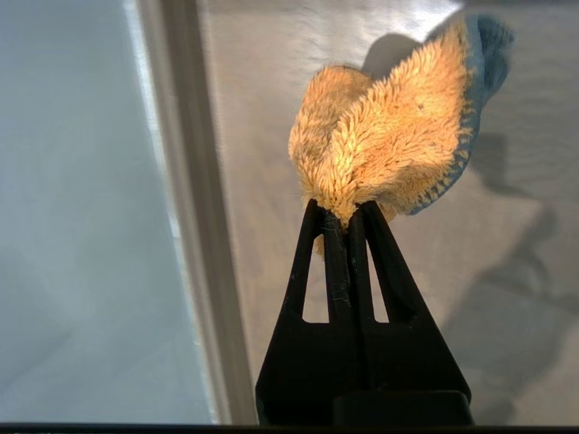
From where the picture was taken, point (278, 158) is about 390 mm away.
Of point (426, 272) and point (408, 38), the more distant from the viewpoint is point (426, 272).
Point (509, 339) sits 387 mm from the camera.
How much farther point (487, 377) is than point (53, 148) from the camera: 158 mm.
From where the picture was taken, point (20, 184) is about 242 mm away.
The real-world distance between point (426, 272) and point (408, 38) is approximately 215 mm.
